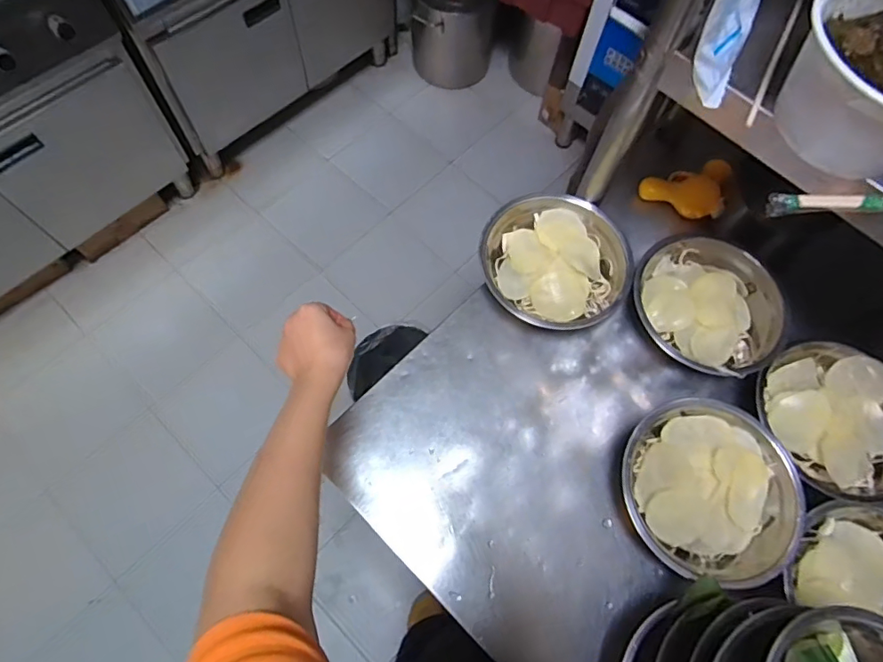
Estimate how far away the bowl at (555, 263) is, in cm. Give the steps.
Edge pixels: (480, 262), (632, 262)
Actual size ≈ 20.1 cm
Size in pixels = 632 − 480 = 152 px
Focal length ≈ 510 px
Distance = focal length × actual size ÷ size in pixels = 510 × 20.1 ÷ 152 = 67.4 cm
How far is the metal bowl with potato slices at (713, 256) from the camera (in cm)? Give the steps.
Edge pixels: (635, 306), (785, 306)
Actual size ≈ 19.6 cm
Size in pixels = 785 − 635 = 150 px
Distance = focal length × actual size ÷ size in pixels = 510 × 19.6 ÷ 150 = 66.6 cm
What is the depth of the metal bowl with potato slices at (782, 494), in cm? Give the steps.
Edge pixels: (724, 402), (725, 589)
Actual size ≈ 21.1 cm
Size in pixels = √((725 − 724)² + (589 − 402)²) = 187 px
Distance = focal length × actual size ÷ size in pixels = 510 × 21.1 ÷ 187 = 57.5 cm
